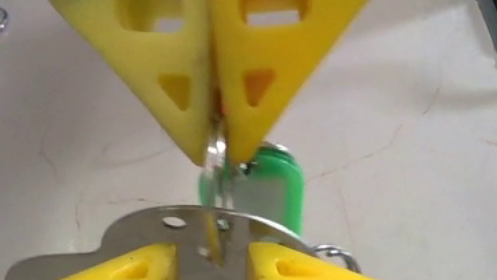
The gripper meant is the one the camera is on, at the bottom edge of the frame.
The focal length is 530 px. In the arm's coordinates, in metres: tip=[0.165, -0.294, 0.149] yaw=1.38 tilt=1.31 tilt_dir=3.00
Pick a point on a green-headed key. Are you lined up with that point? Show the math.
Green-headed key: pixel (281, 185)
Where the gripper would land if lowered vertically: (215, 278)
Gap right in the image ≈ 0.014 m
Gap up in the image ≈ 0.017 m
Image right, in the arm's axes = (cos(yaw), sin(yaw)) = (cos(1.38), sin(1.38)) = (0.190, 0.982)
Image up, in the arm's axes = (-sin(yaw), cos(yaw)) = (-0.982, 0.190)
Move = gap right * image right + gap up * image up = 0.014 * (0.190, 0.982) + 0.017 * (-0.982, 0.190) = (-0.014, 0.017) m
Goal = tip + move = (0.165, -0.294) + (-0.014, 0.017) = (0.151, -0.277) m
Distance to move = sqrt((-0.014)^2 + 0.017^2) = 0.022 m
Lined up (within 0.02 m)? 0.022 >= 0.02, so no
